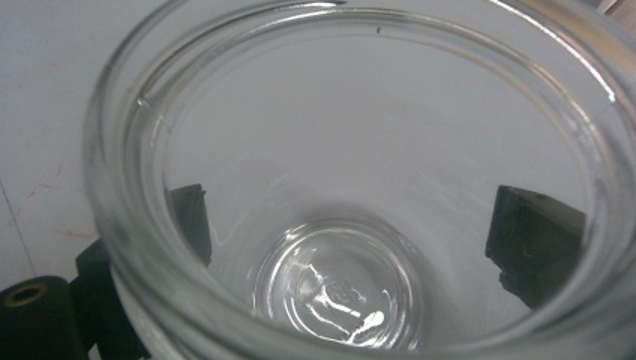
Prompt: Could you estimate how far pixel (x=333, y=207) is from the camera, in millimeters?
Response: 166

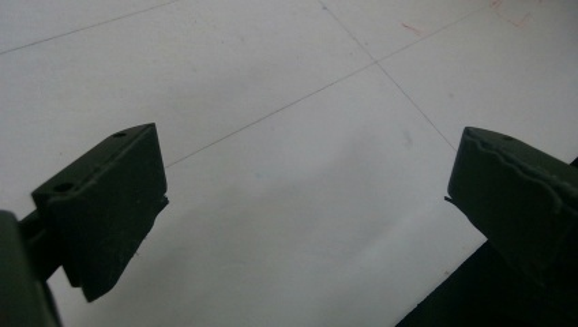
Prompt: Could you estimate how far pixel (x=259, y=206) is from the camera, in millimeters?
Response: 128

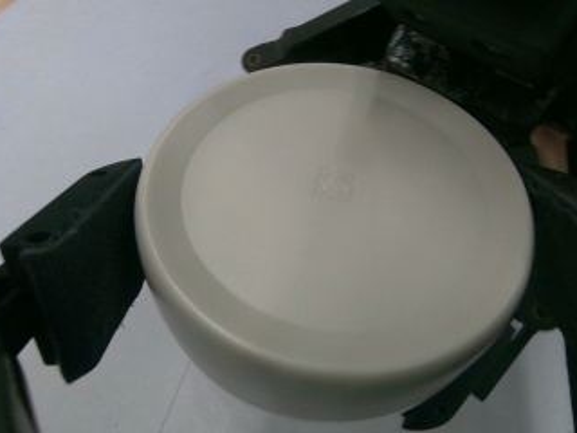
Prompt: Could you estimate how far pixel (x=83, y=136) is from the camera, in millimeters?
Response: 295

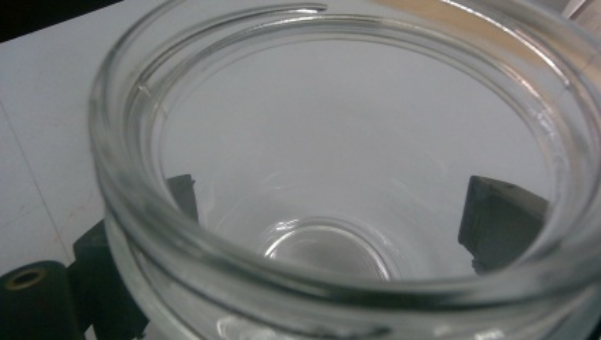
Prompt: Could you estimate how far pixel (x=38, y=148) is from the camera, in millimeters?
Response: 219

